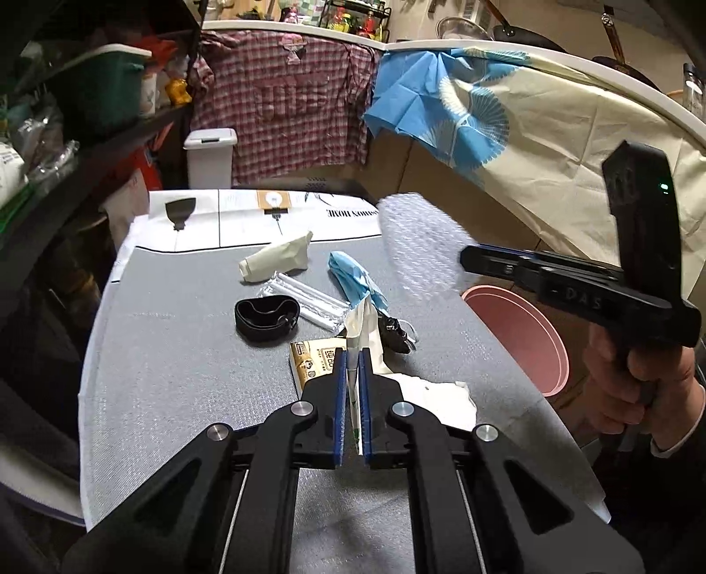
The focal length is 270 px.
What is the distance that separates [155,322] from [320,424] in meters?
0.24

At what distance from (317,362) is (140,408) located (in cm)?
16.1

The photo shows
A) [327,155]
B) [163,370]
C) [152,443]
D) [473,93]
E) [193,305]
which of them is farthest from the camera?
[327,155]

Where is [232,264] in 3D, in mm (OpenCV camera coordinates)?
(-155, -29, 325)

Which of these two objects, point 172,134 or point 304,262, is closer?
point 304,262

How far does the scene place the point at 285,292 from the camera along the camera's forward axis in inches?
11.75

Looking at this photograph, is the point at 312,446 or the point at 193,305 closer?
the point at 312,446

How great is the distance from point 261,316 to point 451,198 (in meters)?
0.71

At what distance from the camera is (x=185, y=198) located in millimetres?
365

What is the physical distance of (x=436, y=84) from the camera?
2.104 ft

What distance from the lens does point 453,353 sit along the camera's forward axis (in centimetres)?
28.7

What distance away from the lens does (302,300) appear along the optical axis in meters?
0.29

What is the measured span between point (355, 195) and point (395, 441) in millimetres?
1413

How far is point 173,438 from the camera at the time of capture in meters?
0.15

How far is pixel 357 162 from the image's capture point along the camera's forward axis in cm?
119.7

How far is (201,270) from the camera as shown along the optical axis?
301 mm

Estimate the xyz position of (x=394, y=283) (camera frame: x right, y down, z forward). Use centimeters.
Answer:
(5.5, -0.5, 36.0)

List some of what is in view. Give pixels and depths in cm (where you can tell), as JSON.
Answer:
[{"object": "beige wrapper", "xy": [276, 261], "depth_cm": 31.0}, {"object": "black scrap", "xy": [395, 334], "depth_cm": 26.6}, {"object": "pink bin", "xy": [516, 336], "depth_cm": 50.1}, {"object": "black band", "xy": [265, 314]}, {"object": "blue mask", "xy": [353, 278], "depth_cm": 30.4}, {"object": "clear tube pack", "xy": [305, 298]}]
